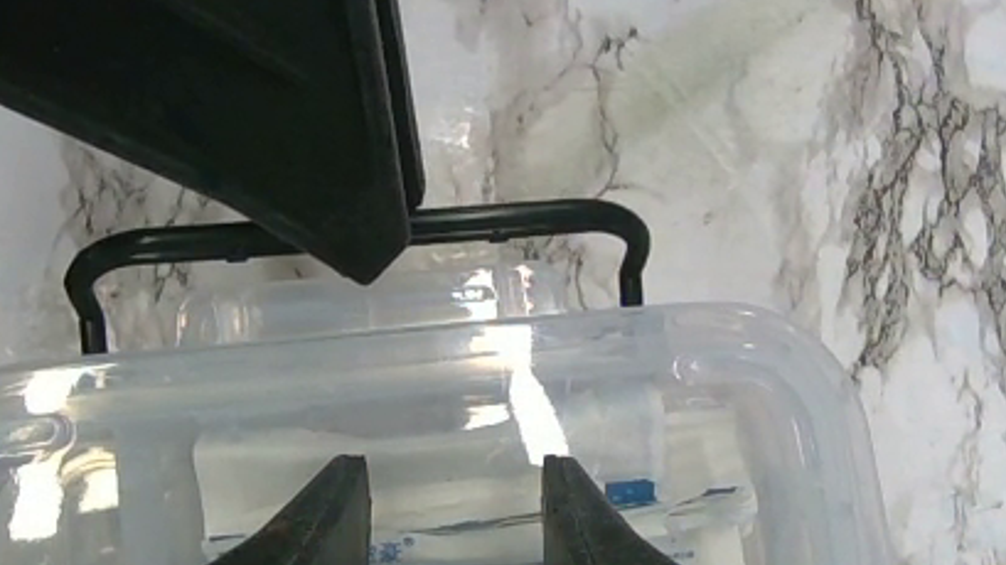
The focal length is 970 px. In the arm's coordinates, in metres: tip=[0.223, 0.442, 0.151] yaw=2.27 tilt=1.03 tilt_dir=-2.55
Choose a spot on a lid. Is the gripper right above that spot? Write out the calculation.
Lid: at (38, 499)
Going straight down, the gripper lands at: (446, 481)
Gap right in the picture ≈ -0.064 m
Gap up in the picture ≈ -0.002 m
Picture right, in the arm's axes = (cos(yaw), sin(yaw)) = (cos(2.27), sin(2.27)) = (-0.644, 0.765)
Picture up, in the arm's axes = (-sin(yaw), cos(yaw)) = (-0.765, -0.644)
Move = gap right × picture right + gap up × picture up = -0.064 × (-0.644, 0.765) + (-0.002) × (-0.765, -0.644) = (0.043, -0.048) m
New position = tip + move = (0.223, 0.442) + (0.043, -0.048) = (0.266, 0.394) m
Distance to move = √(0.043² + (-0.048)²) = 0.064 m
Lined up (within 0.02 m)? 0.064 ≥ 0.02, so no
